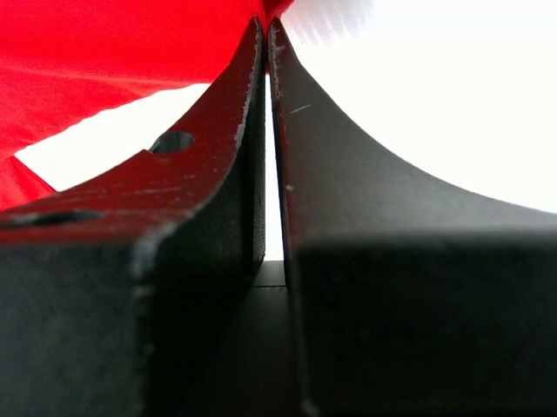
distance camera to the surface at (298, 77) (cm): 9.1
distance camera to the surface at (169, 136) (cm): 7.0
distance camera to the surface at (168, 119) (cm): 20.1
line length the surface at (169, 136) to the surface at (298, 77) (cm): 4.0
